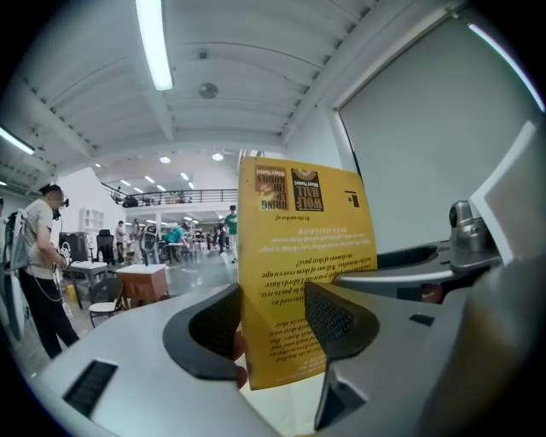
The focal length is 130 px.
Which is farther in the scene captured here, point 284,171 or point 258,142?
point 258,142

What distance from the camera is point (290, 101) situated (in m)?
1.404

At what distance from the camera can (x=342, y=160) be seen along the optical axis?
3.676ft

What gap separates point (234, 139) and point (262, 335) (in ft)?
7.664

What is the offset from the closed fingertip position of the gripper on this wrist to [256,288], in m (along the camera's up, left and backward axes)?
(-0.001, 0.021, 0.016)

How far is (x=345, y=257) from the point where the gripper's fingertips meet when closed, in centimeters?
6.7

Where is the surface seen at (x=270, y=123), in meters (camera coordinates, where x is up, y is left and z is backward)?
(1.546, 0.047, -1.798)

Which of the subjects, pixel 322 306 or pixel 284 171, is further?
pixel 284 171

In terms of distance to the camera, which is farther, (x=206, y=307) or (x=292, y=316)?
(x=292, y=316)

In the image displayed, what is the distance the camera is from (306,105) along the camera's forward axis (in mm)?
1324

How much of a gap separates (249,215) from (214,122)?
7.471ft

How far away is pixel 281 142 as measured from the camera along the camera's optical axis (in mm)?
2130

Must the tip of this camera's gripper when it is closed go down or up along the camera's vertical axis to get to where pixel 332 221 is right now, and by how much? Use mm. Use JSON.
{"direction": "up", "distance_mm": 51}

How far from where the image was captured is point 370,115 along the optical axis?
0.873 meters

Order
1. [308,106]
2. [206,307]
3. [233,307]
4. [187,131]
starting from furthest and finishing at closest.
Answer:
[187,131], [308,106], [233,307], [206,307]

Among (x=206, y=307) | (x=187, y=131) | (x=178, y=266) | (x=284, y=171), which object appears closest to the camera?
(x=206, y=307)

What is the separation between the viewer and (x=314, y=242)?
0.112m

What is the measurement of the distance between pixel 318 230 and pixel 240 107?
2.083 metres

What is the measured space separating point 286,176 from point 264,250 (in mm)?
69

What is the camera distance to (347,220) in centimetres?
12.8

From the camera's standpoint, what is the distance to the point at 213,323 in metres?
0.058

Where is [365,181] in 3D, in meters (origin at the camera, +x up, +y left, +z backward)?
(0.383, -0.930, -1.111)

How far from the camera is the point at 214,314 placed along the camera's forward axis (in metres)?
0.060

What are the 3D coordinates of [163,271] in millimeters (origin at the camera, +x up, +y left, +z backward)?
(-740, 1542, -1425)

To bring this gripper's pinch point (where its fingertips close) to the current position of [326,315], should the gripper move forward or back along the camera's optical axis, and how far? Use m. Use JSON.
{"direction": "back", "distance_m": 0.046}

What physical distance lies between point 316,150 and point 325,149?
0.181 m
